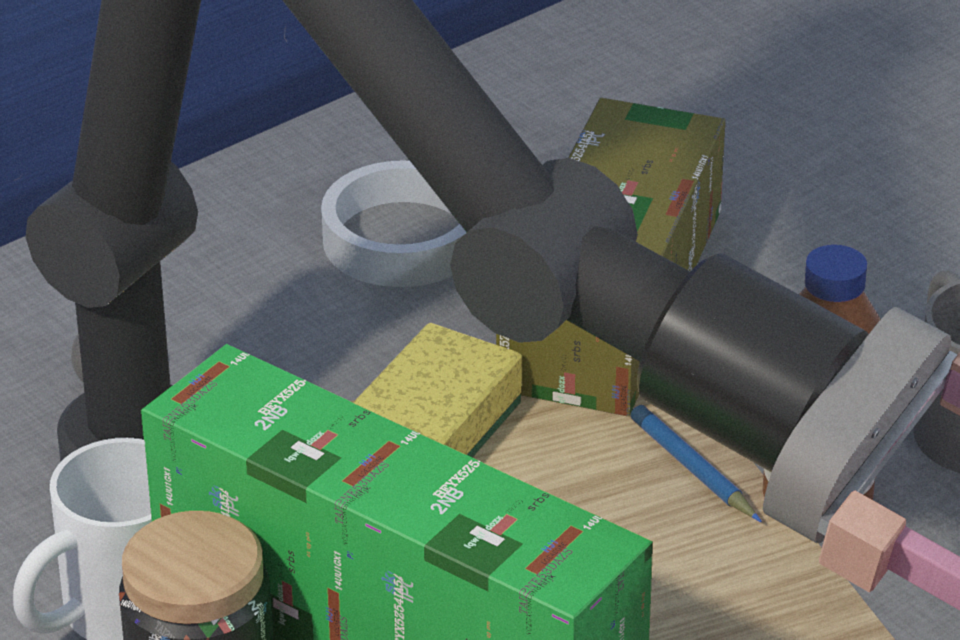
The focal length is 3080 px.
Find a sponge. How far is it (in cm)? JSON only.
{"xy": [448, 388], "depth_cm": 162.1}
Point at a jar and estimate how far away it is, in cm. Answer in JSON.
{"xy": [195, 581], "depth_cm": 135.1}
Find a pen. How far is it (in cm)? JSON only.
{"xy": [692, 460], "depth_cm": 161.2}
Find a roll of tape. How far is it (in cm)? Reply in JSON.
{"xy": [378, 255], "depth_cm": 173.8}
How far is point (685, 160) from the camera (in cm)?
173.1
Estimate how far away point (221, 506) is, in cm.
139.5
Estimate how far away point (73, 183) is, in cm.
150.2
